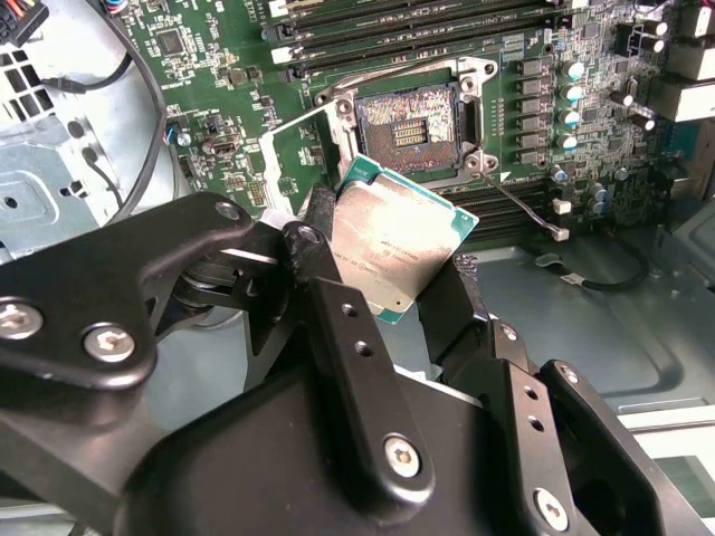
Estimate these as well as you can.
<question>From the camera's point of view, is the point at <453, 117> more than 13 cm away? Yes or no?</question>
<answer>yes</answer>
<question>whether the point at <272, 277> is farther from the viewer than the cpu cover near <294, 158>
Yes or no?</question>
<answer>no</answer>
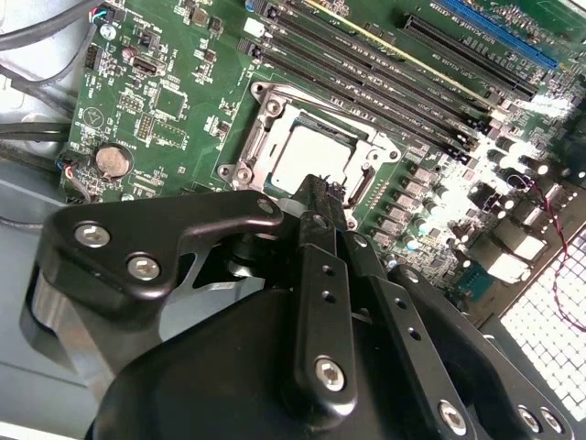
<question>From the camera's point of view, is the cpu near <316, 154> more than 33 cm away? Yes or no?</question>
<answer>no</answer>
<question>whether the point at <331, 70> is farther from the viewer than the point at <272, 260>
Yes or no?</question>
<answer>yes</answer>
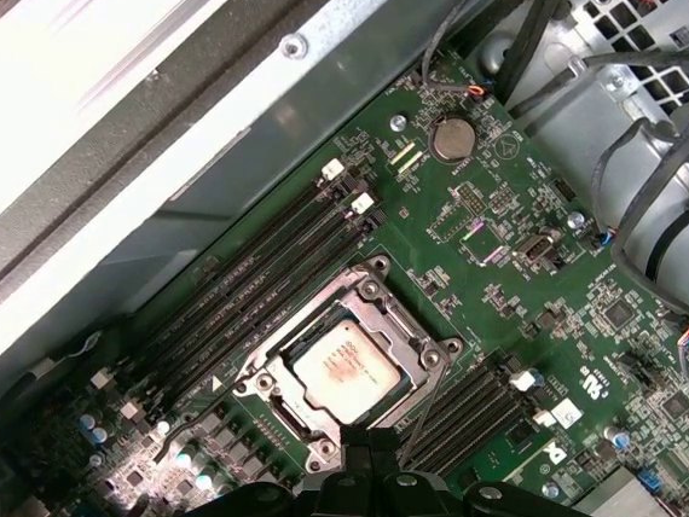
<question>From the camera's point of view, is the cpu near <342, 372> more than 60 cm away? Yes or no?</question>
<answer>no</answer>
<question>whether the board near <498, 268> is farther from the viewer than the case wall near <135, 147>
Yes or no?</question>
<answer>yes</answer>
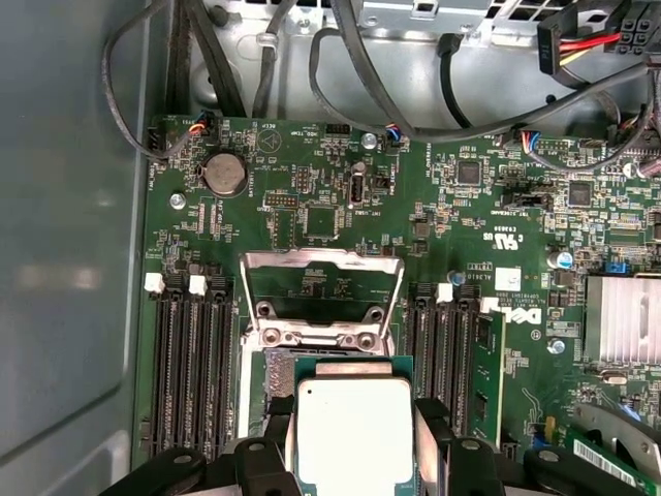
<question>From the camera's point of view, is the cpu cover near <321, 333> more than 10 cm away? Yes or no?</question>
<answer>yes</answer>
<question>whether the point at <246, 463> is farther from the viewer than the point at <207, 401>
Yes or no?</question>
<answer>no</answer>
